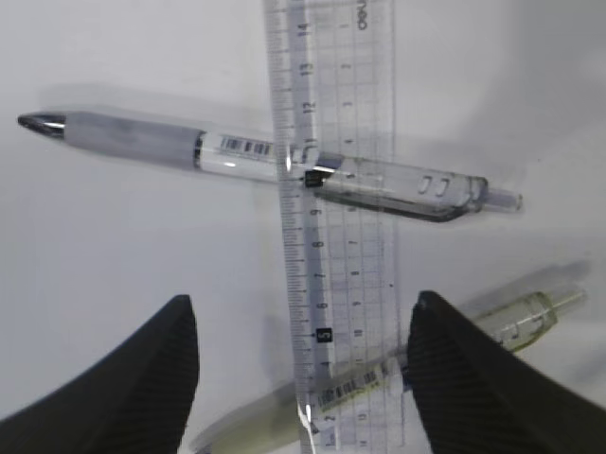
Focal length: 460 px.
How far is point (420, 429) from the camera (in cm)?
16.4
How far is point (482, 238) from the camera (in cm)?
14.6
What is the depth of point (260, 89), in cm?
13.9
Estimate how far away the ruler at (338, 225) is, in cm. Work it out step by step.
True size ≈ 3.5 cm
Edge pixels: (283, 227), (393, 225)
Size in pixels = √((393 − 283)² + (227 − 225)²) = 110 px
Depth = focal length × true size / size in pixels = 460 × 3.5 / 110 = 14.6 cm
